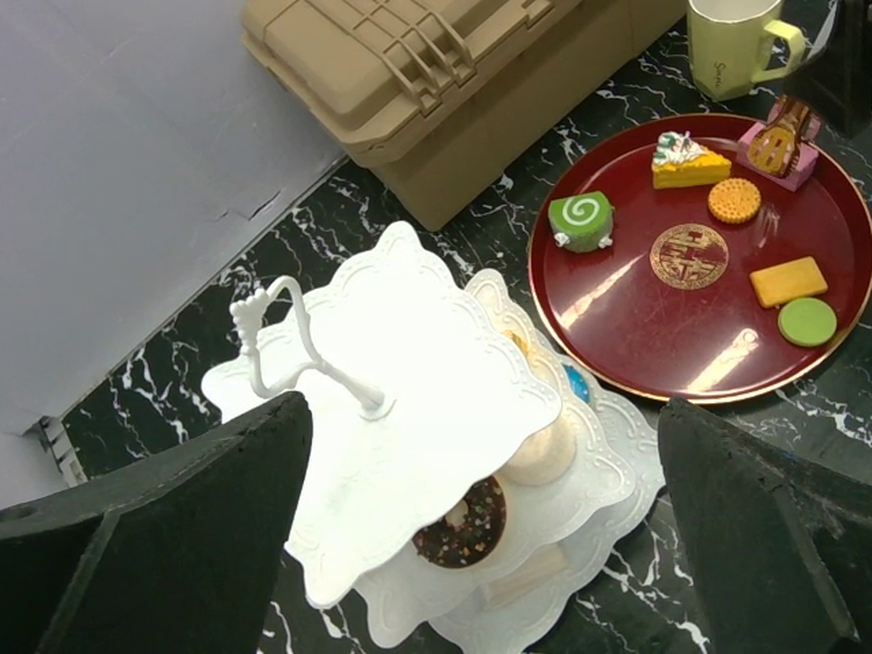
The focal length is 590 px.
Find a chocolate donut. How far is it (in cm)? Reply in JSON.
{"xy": [457, 541], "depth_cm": 35.9}
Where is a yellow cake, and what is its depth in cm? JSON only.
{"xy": [684, 164], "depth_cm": 56.3}
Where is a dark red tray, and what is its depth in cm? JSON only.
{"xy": [669, 341], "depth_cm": 53.2}
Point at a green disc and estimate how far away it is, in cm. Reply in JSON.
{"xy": [805, 314], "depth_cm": 50.2}
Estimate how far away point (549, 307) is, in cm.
57.2
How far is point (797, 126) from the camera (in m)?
0.478
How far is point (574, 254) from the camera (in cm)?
59.0
